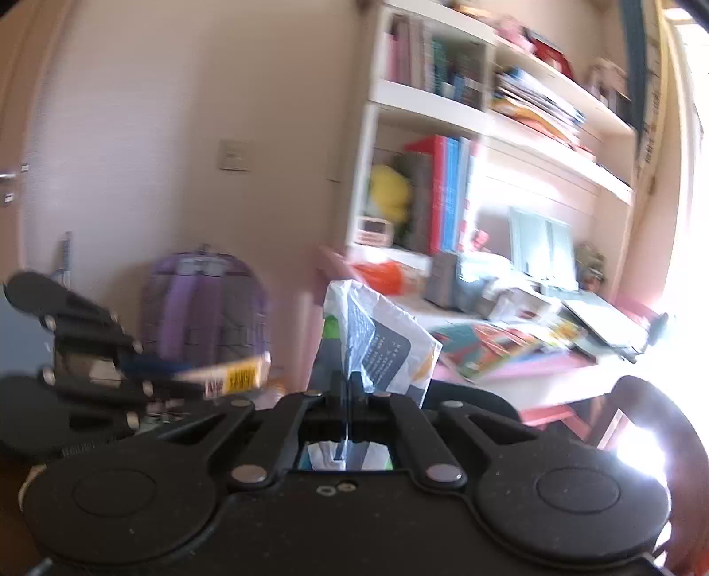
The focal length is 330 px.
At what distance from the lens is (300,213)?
0.869 meters

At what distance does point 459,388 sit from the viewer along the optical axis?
0.371m

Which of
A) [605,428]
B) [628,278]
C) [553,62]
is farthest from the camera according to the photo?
[628,278]

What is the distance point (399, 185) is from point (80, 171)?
921mm

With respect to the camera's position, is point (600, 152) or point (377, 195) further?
point (600, 152)

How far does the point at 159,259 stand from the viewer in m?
0.810

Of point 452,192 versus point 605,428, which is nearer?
point 605,428

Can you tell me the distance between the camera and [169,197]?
2.530 ft

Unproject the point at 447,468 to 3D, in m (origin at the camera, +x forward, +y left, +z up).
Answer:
(0.056, -0.019, -0.033)

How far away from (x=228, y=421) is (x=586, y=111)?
138.1 centimetres

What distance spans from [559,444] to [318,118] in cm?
92.1

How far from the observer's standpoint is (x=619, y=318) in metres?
0.695

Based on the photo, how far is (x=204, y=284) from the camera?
2.494ft

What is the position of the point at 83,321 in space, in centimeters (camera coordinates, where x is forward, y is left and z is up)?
(16.1, 17.3, -1.4)

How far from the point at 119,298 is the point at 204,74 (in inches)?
27.41

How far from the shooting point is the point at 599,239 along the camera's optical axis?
1081mm

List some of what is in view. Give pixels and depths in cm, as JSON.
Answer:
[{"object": "cluttered pink desk", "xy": [532, 367], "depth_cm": 46.6}, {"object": "purple backpack", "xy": [204, 305], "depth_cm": 74.9}]

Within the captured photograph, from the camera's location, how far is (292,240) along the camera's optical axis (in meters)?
0.887
